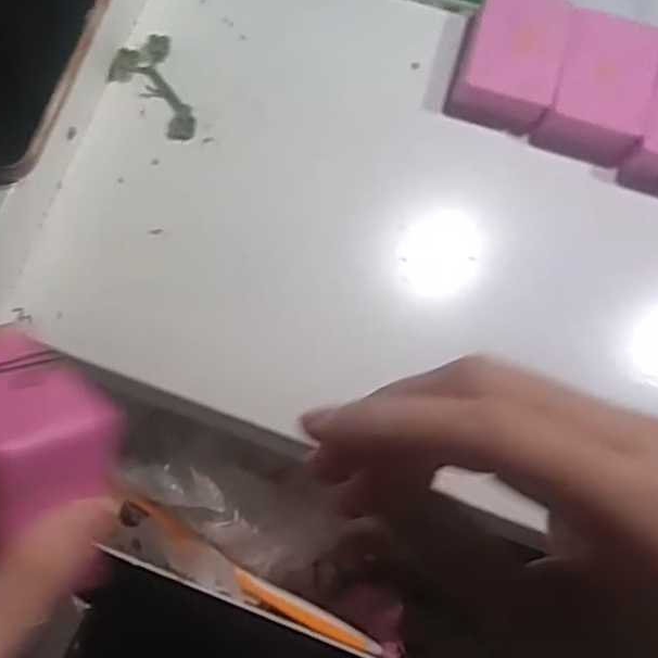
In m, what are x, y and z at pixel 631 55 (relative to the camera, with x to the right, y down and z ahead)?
(0.141, -0.136, 0.390)

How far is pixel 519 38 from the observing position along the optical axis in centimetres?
38.6

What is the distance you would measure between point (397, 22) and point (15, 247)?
242mm

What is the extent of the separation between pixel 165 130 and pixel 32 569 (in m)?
0.253

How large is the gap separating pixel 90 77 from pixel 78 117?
2.5cm

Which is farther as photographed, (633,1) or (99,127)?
(633,1)

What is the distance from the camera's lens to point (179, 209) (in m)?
0.339

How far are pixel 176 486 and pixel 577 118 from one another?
26.6cm

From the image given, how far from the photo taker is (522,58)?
38.1 centimetres

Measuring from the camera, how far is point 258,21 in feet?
1.247

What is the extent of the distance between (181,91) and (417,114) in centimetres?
12.4

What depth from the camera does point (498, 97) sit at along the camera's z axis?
14.69 inches

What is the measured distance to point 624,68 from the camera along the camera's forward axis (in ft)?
1.270

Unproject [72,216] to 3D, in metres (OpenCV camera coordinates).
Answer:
(-0.132, -0.056, 0.325)

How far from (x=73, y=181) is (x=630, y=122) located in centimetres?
27.4

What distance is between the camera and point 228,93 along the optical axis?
36.3 cm

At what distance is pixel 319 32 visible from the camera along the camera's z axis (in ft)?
1.264

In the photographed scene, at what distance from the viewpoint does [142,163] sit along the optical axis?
0.342 meters

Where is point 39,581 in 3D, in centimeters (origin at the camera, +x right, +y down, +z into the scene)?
(-7.3, 6.3, 15.8)
